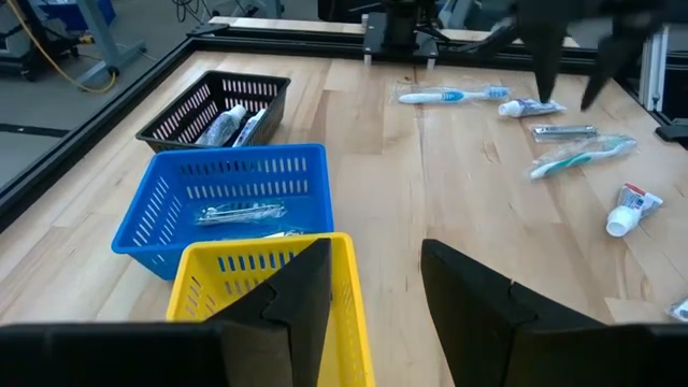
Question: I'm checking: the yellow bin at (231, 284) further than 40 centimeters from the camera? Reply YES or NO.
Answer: NO

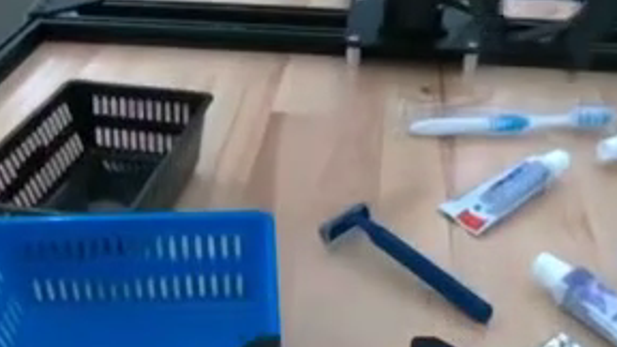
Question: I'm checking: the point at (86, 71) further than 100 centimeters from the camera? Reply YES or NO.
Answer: NO

